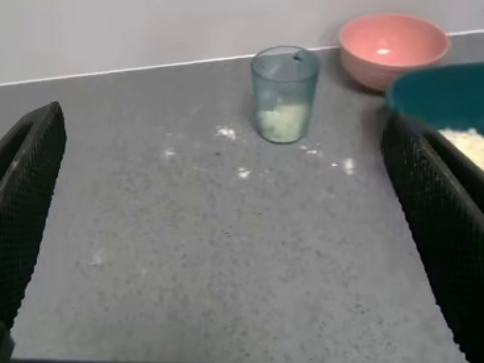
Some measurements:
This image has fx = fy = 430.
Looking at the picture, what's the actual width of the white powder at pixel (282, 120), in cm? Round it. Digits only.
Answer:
6
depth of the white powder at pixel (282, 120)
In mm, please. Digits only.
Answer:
550
